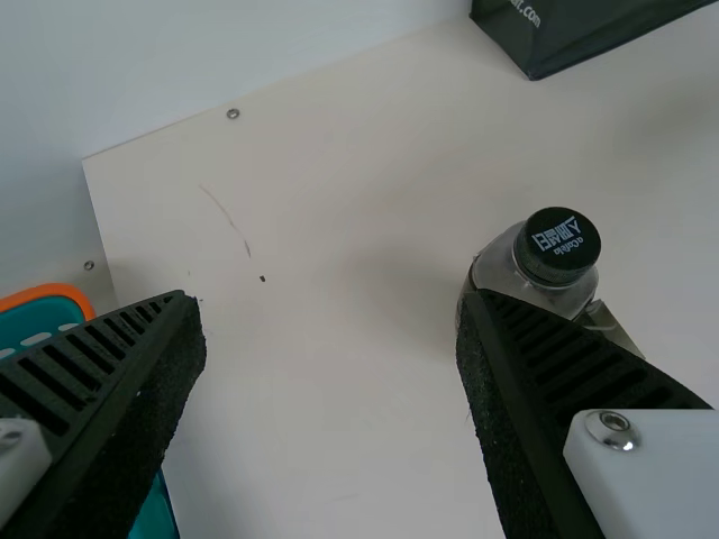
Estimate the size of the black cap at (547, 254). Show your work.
Actual span ≈ 4.2 cm
Endpoints: (527, 275), (584, 218)
Span in pixels = sqrt((584 - 527)^2 + (275 - 218)^2) = 81 px
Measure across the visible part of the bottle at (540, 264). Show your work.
Actual span ≈ 7.1 cm
Endpoints: (469, 269), (595, 261)
Span in pixels = sqrt((595 - 469)^2 + (269 - 261)^2) = 126 px
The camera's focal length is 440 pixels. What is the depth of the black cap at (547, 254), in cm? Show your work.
Distance from the camera = focal length * actual span / span in pixels = 440 * 4.2 / 81 = 22.8 cm
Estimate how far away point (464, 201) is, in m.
0.43
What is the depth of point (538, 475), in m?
0.07
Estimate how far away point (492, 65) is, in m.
0.50
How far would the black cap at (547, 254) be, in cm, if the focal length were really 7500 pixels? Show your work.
Distance from the camera = focal length * actual span / span in pixels = 7500 * 4.2 / 81 = 388.9 cm
